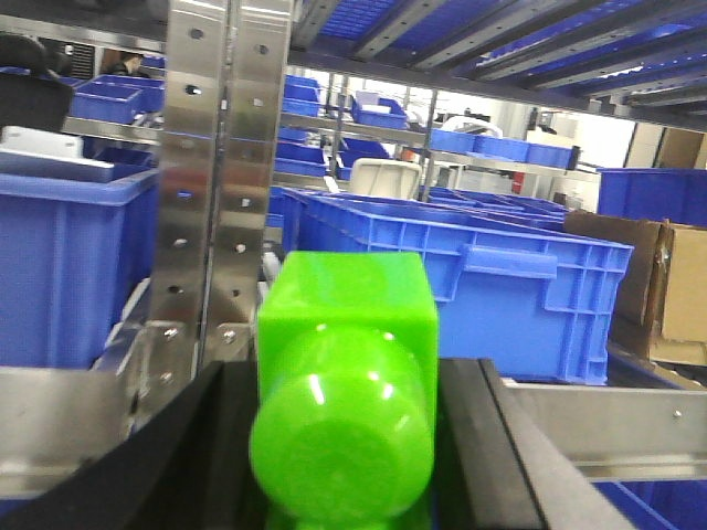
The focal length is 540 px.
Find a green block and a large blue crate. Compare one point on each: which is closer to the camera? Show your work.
Green block: at (345, 320), depth: about 8.8 cm
Large blue crate: at (486, 287), depth: about 58.0 cm
Compare the depths: 8.8 < 58.0
Closer: green block
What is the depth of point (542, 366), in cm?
61.3
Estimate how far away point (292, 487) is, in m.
0.081
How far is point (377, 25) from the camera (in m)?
0.934
